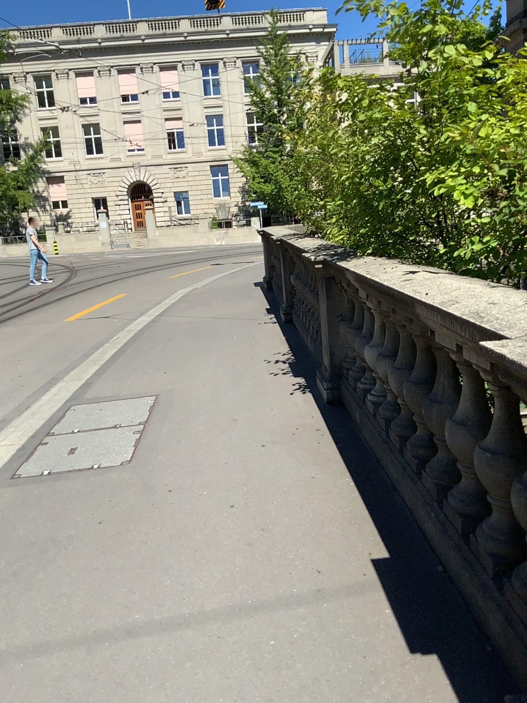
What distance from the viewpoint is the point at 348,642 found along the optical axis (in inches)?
74.8

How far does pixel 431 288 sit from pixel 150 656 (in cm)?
158

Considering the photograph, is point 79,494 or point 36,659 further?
point 79,494

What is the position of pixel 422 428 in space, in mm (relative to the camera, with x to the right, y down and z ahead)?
(673, 336, 2490)

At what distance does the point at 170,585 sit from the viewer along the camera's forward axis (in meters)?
2.29

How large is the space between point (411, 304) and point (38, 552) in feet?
6.40

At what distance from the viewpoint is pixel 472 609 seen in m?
1.95

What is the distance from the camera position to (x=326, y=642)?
1907 mm

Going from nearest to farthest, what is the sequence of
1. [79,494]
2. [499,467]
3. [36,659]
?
[499,467] < [36,659] < [79,494]

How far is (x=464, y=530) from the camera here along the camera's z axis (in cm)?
211

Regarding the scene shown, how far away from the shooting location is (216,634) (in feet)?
6.55

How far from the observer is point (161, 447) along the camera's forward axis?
12.1 ft

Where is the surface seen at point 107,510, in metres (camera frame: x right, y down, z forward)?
(-0.79, 0.81, 2.94)

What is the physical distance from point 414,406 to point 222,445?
4.90 ft

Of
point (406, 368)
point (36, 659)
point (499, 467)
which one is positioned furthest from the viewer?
point (406, 368)

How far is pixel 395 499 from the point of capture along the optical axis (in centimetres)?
276

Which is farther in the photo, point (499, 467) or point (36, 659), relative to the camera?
point (36, 659)

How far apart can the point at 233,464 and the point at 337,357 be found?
1194mm

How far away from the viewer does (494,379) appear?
1.65 metres

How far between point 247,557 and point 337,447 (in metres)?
1.18

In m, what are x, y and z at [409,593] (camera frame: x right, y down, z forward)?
(0.52, 0.88, 2.11)

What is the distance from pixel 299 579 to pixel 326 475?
92cm
